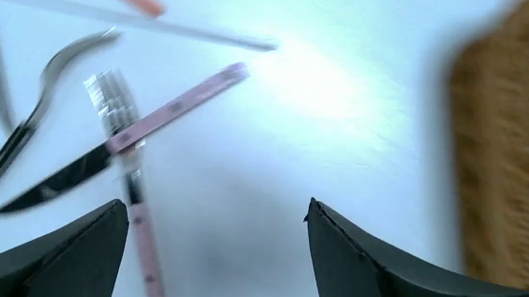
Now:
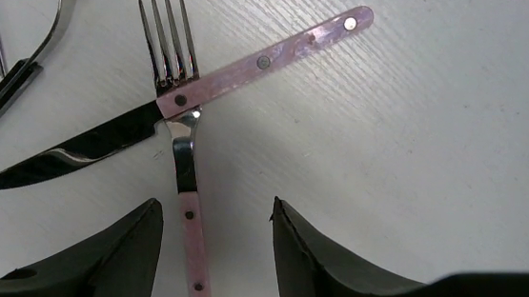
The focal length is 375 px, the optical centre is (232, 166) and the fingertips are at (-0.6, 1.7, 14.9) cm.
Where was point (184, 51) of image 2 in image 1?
[125, 105]
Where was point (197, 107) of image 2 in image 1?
[138, 142]
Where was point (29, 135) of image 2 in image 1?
[26, 176]
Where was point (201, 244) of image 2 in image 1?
[150, 243]
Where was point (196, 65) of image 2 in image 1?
[134, 114]
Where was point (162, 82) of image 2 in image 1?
[112, 129]
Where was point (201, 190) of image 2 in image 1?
[148, 202]
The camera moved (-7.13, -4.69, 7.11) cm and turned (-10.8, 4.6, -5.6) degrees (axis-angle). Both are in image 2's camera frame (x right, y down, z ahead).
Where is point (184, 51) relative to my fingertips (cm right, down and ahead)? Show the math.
In image 1: (125, 105)
Lens distortion: small
Without the rotation = (125, 105) rotated by (10.8, -4.6, 5.6) degrees = (95, 14)
Parallax in x = 95 − 184 = -89 px
Pixels from centre = 95 − 232 = -137 px
Depth = (focal length × move right − pixels from centre × move ahead) ÷ parallax = (375 × (-7.13) − (-137) × 7.11) ÷ (-89) = (-2673.75 − (-974.07)) ÷ (-89) = -1699.68 ÷ (-89) = 19.1 cm
Right of the camera = (x − centre x) × depth ÷ focal length = (184 − 232) × 19.1 ÷ 375 = -2.4 cm
Down from the camera = (y − centre y) × depth ÷ focal length = (51 − 166) × 19.1 ÷ 375 = -5.9 cm
From the fingertips = (right, down, depth) − fingertips = (-2.4, -5.9, 19.1) − (-0.6, 1.7, 14.9) = (-1.8, -7.6, 4.2) cm
Between the fingers? no
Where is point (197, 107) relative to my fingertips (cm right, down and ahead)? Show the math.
In image 1: (138, 142)
Lens distortion: small
Without the rotation = (138, 142) rotated by (10.8, -4.6, 5.6) degrees = (108, 57)
Parallax in x = 108 − 197 = -89 px
Pixels from centre = 108 − 232 = -124 px
Depth = (focal length × move right − pixels from centre × move ahead) ÷ parallax = (375 × (-7.13) − (-124) × 7.11) ÷ (-89) = (-2673.75 − (-881.64)) ÷ (-89) = -1792.11 ÷ (-89) = 20.1 cm
Right of the camera = (x − centre x) × depth ÷ focal length = (197 − 232) × 20.1 ÷ 375 = -1.9 cm
Down from the camera = (y − centre y) × depth ÷ focal length = (107 − 166) × 20.1 ÷ 375 = -3.2 cm
From the fingertips = (right, down, depth) − fingertips = (-1.9, -3.2, 20.1) − (-0.6, 1.7, 14.9) = (-1.3, -4.9, 5.2) cm
Between the fingers? no
